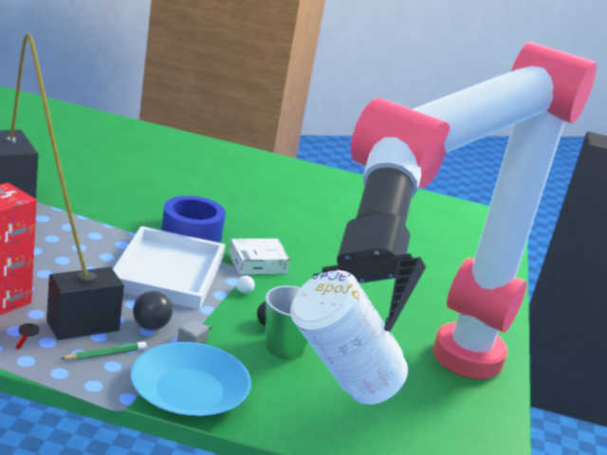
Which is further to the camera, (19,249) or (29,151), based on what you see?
(29,151)

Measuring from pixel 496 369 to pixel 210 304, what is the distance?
0.440 m

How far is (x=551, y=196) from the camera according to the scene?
4.482m

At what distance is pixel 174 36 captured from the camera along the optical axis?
2803 millimetres

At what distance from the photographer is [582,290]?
2.696 meters

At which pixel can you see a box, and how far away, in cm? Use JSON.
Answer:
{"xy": [259, 256], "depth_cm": 152.8}

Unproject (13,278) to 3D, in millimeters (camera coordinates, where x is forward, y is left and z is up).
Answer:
(1296, 403, -71)

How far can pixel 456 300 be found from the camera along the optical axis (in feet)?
4.423

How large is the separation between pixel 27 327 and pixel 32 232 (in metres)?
0.131

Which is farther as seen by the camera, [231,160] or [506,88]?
[231,160]

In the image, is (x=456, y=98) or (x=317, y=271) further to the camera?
(x=317, y=271)

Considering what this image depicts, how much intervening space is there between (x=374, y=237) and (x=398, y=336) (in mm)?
509

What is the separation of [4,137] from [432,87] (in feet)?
11.480

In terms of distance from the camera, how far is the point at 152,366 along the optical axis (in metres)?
1.241

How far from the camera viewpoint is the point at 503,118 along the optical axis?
1.140 meters

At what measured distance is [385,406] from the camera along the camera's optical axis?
1.275 meters

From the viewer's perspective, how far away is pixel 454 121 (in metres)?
1.100

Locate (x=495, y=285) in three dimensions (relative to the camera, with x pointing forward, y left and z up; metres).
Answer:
(1.321, -0.272, -0.083)

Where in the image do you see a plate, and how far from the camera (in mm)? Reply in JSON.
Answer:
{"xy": [191, 378], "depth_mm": 1247}
